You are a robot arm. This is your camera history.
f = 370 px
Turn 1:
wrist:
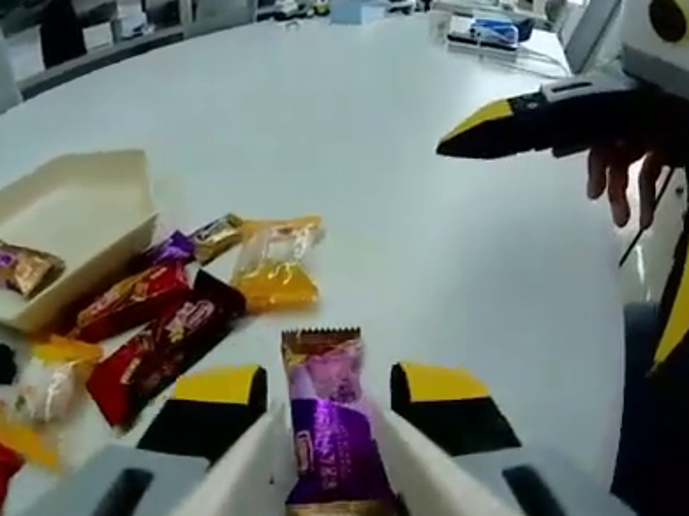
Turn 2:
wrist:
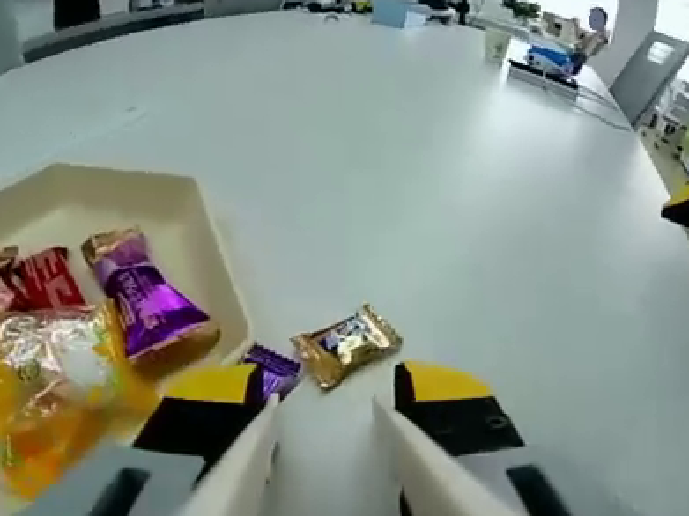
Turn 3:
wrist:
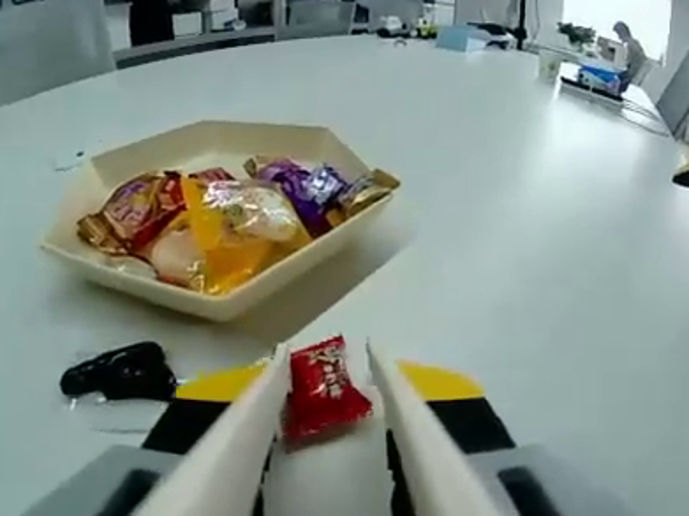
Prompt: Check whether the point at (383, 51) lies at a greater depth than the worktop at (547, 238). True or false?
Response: true

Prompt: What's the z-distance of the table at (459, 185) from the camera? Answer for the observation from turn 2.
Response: Estimated at 11.3 inches.

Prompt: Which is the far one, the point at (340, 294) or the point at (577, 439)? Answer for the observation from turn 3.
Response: I think the point at (340, 294).

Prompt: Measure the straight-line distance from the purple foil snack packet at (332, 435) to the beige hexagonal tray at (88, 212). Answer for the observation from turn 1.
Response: It comes to 10.6 inches.

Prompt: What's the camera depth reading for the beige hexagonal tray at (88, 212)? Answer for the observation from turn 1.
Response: 10.1 inches, roughly.

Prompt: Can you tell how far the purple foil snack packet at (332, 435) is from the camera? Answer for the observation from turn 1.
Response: I'd estimate 4.4 inches.

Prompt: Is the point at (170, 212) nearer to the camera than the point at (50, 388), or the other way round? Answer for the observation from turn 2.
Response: The point at (50, 388) is in front.

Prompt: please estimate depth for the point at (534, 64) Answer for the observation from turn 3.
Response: About 43.5 inches.

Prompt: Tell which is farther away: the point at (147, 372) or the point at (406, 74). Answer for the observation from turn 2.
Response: The point at (406, 74) is further.

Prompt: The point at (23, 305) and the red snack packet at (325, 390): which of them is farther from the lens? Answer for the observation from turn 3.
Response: The farther one is the point at (23, 305).

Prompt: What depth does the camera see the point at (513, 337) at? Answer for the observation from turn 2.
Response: That's 7.1 inches.

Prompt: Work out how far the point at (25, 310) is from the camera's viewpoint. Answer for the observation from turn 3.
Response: The depth is 5.9 inches.

